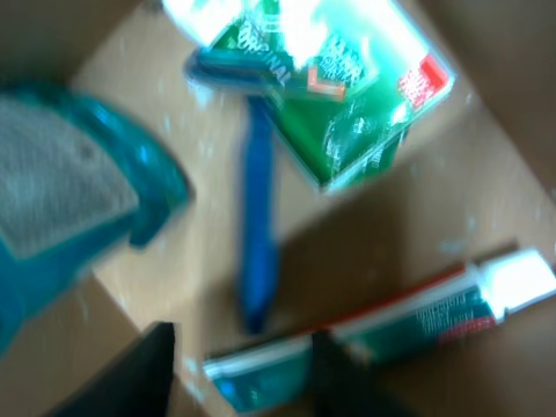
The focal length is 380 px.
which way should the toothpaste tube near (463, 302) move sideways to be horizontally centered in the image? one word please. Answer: left
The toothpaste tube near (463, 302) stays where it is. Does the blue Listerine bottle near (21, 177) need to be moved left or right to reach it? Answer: right
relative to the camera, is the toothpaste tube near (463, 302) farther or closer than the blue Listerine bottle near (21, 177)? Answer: farther
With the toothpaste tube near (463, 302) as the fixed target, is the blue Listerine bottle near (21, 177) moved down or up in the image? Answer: down
